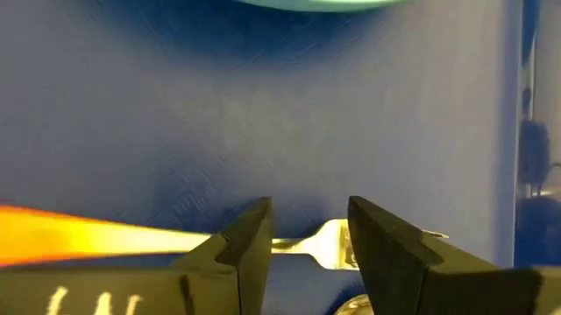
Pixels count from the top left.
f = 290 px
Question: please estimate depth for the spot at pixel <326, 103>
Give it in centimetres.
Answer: Approximately 12.8 cm

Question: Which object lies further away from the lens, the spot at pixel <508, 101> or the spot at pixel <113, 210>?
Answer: The spot at pixel <508, 101>

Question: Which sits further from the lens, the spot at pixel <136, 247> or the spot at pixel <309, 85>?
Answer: The spot at pixel <309, 85>

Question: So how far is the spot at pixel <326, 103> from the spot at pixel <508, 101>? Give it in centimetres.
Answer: Approximately 11.9 cm

